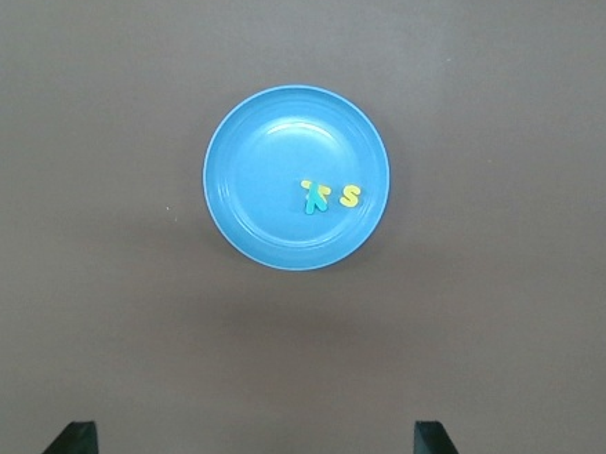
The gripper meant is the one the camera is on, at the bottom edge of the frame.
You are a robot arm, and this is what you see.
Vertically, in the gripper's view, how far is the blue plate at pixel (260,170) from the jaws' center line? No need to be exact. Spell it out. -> four inches up
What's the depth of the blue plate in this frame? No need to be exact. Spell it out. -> twenty-three inches
